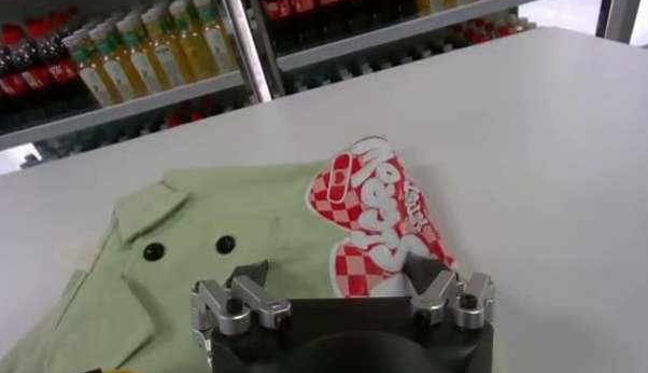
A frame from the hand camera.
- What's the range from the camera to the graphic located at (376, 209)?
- Approximately 24.6 centimeters.
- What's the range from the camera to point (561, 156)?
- Approximately 28.5 centimeters.
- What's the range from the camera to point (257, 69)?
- Approximately 90.9 centimeters.
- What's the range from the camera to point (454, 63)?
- Approximately 48.8 centimeters.
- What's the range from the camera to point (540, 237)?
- Approximately 22.7 centimeters.
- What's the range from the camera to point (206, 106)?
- Approximately 119.8 centimeters.
